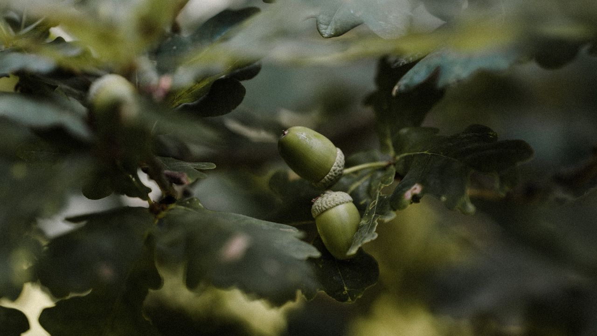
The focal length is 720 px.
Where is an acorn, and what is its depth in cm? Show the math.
Position in the image: (311, 156)
Opposite edges: (282, 133), (339, 178)
Size in pixels = sqrt((339 - 282)^2 + (178 - 133)^2) = 73 px
True size ≈ 2.6 cm
Depth = focal length * true size / size in pixels = 720 * 2.6 / 73 = 25.6 cm
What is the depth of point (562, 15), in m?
0.210
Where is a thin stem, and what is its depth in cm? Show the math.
Position in the image: (367, 166)
Opposite edges: (343, 170), (391, 161)
Size in pixels = sqrt((391 - 343)^2 + (170 - 161)^2) = 49 px
True size ≈ 1.8 cm
Depth = focal length * true size / size in pixels = 720 * 1.8 / 49 = 26.4 cm
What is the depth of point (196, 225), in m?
0.213
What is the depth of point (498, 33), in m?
0.183
